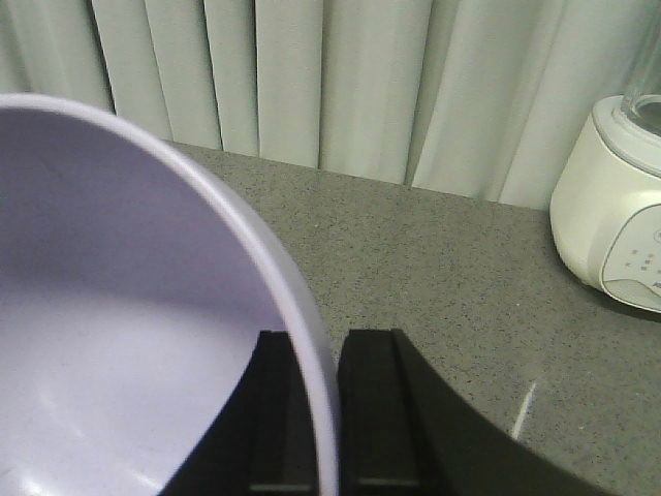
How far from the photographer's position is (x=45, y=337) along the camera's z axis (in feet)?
0.516

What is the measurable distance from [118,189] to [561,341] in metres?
0.518

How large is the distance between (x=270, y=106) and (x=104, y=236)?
614 mm

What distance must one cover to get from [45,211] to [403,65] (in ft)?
1.893

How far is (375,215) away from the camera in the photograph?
0.690m

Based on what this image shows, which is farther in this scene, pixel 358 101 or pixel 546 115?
pixel 358 101

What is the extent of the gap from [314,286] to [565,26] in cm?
41.5

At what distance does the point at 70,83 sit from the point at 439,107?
0.568 m

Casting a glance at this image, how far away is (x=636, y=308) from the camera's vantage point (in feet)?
1.905

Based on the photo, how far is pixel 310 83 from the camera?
0.696 meters

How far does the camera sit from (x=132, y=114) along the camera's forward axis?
2.629 ft

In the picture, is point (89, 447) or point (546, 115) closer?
point (89, 447)

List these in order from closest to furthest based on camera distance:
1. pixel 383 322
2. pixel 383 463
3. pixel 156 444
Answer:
pixel 383 463, pixel 156 444, pixel 383 322

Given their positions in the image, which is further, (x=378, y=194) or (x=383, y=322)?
(x=378, y=194)

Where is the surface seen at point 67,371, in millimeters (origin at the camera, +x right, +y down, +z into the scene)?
(-81, 42, 158)

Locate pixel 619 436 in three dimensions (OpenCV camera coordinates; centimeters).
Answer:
(25.4, 17.8, 45.4)

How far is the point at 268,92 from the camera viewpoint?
2.341 ft

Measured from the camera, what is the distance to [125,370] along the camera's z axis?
6.18 inches

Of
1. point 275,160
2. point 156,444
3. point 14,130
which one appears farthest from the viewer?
point 275,160

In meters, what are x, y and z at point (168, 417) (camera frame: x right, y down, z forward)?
(-0.048, 0.055, 0.154)

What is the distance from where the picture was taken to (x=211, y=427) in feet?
0.262

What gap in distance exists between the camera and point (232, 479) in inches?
2.72

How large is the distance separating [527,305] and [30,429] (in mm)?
522
